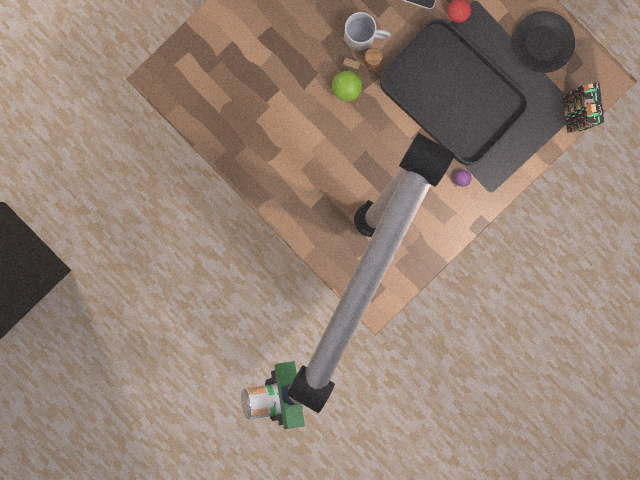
The distance from the mug at (362, 31) to the box at (583, 108) is 1.8 ft.
The distance from the tray at (453, 91) to the spot at pixel (389, 195) is 1.9 ft.
The distance from the cylinder at (372, 58) to the spot at pixel (423, 65) is 0.5 ft.
The distance from the spot at pixel (350, 40) to the spot at pixel (448, 49) is 0.8 ft.
